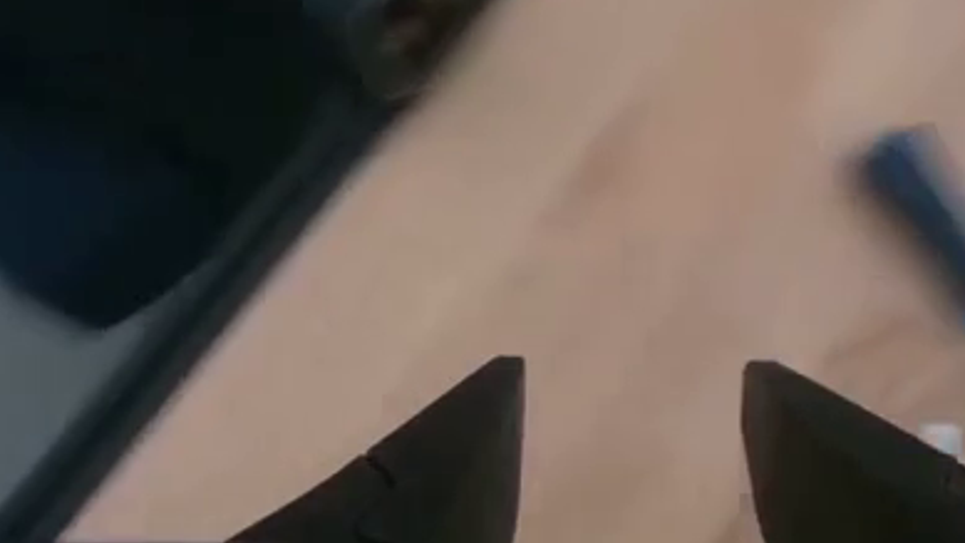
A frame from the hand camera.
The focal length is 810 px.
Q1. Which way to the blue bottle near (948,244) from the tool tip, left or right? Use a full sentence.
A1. To grasp the blue bottle near (948,244), the jaws have to slide right.

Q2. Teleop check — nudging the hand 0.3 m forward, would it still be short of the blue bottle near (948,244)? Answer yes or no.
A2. no

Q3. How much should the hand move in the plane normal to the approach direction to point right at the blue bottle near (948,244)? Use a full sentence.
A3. The in-plane displacement from the gripper axis to the blue bottle near (948,244) amounts to 0.095 m right and 0.023 m down.

